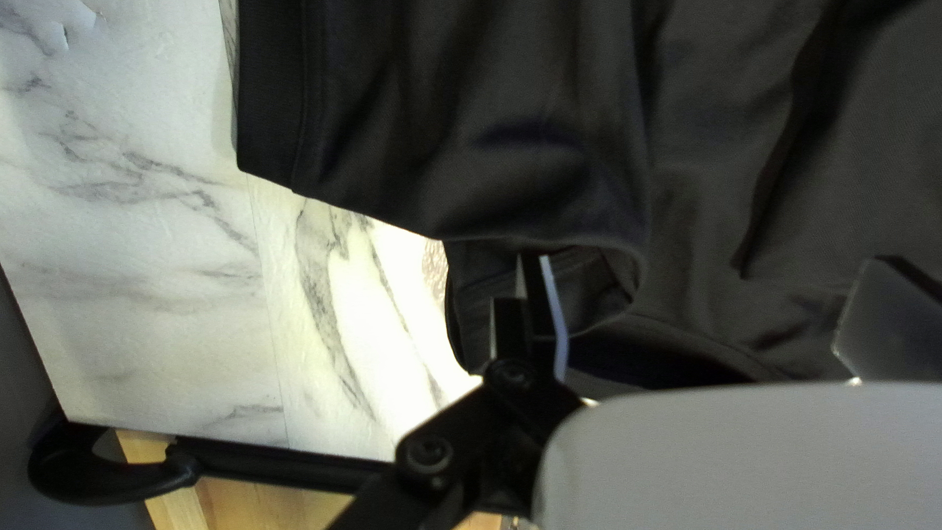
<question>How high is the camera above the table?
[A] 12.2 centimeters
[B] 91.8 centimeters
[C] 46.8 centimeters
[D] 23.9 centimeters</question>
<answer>D</answer>
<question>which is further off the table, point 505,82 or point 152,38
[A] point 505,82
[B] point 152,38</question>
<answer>A</answer>
